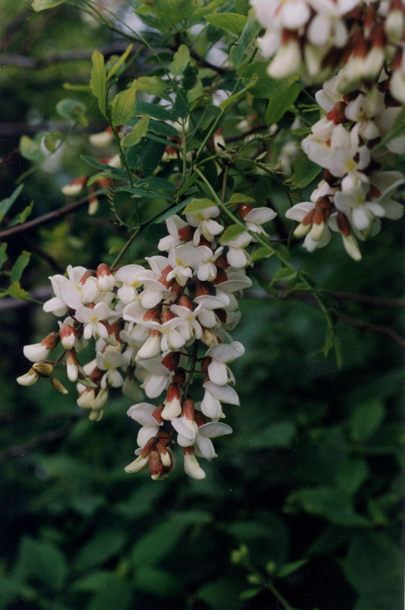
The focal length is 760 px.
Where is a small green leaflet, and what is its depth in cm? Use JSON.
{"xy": [99, 80], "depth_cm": 34.9}
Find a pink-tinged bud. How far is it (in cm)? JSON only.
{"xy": [172, 402], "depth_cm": 35.1}
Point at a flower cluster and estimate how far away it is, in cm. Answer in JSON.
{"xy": [158, 336], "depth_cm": 34.8}
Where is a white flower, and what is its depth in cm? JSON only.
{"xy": [221, 360], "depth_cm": 36.0}
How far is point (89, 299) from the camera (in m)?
0.352
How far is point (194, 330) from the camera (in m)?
0.346
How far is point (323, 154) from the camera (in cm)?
32.2
